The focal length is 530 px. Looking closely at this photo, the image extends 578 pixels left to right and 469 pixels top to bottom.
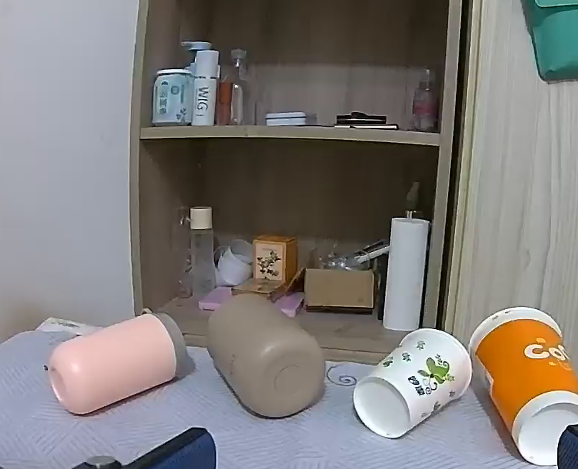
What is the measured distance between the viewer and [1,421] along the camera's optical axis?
371 mm

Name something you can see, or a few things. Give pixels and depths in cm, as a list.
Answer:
- orange paper cup (531, 380): 34.7 cm
- taupe cup (268, 355): 38.4 cm
- white patterned paper cup (412, 382): 36.5 cm
- pink cup (115, 362): 40.0 cm

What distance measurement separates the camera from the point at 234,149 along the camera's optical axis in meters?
1.054

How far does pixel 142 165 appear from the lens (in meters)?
0.829

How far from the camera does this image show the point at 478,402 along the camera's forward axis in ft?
1.384

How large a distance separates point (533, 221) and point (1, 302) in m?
1.372

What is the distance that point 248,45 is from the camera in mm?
1021

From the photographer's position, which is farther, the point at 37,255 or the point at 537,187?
the point at 37,255

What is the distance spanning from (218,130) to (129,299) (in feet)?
2.081

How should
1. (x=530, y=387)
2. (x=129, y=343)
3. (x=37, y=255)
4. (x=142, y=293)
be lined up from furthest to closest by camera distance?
(x=37, y=255) > (x=142, y=293) > (x=129, y=343) > (x=530, y=387)

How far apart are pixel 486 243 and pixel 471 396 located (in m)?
0.271

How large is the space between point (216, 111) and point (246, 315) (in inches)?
19.94

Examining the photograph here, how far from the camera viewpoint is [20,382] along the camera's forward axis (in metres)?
0.439

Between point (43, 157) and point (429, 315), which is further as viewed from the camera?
point (43, 157)

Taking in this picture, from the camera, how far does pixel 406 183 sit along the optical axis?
38.84 inches

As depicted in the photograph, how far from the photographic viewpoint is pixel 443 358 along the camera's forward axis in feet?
1.269

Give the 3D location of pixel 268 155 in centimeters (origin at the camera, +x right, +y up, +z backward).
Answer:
(-4.3, 15.5, -104.1)

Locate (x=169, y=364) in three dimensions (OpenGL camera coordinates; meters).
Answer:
(-0.103, -0.106, -0.434)
